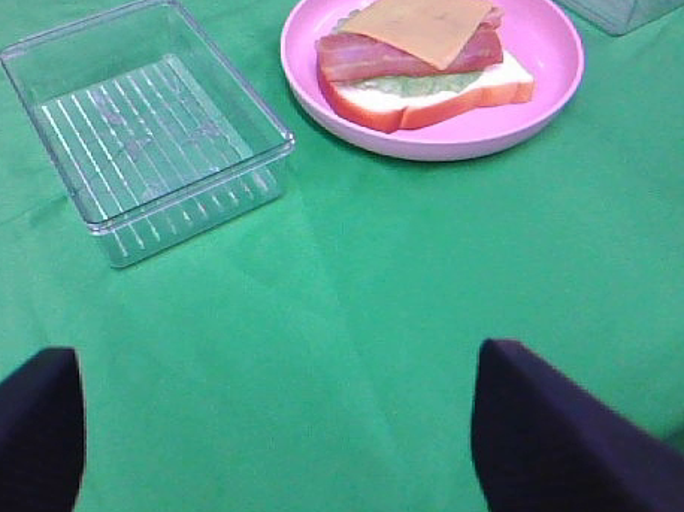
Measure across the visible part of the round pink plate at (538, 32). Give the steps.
Physical size ~ 20.6 cm
Edge pixels: (283, 59), (583, 59)
Size in pixels = 583 - 283 = 300 px
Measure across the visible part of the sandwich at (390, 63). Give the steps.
Physical size ~ 13.0 cm
Edge pixels: (318, 81), (499, 37)
Size in pixels = sqrt((499 - 318)**2 + (81 - 37)**2) = 186 px
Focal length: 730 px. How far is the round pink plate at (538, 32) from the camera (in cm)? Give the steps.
Depth = focal length * physical size / size in pixels = 730 * 20.6 / 300 = 50.1 cm
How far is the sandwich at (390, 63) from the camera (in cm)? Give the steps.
Depth = focal length * physical size / size in pixels = 730 * 13.0 / 186 = 51.0 cm
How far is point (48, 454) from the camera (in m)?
0.10
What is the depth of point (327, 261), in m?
0.44
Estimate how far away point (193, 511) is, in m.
0.35
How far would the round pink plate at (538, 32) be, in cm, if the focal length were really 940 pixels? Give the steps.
Depth = focal length * physical size / size in pixels = 940 * 20.6 / 300 = 64.5 cm
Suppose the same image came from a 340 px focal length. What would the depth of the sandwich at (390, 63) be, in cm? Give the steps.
Depth = focal length * physical size / size in pixels = 340 * 13.0 / 186 = 23.8 cm
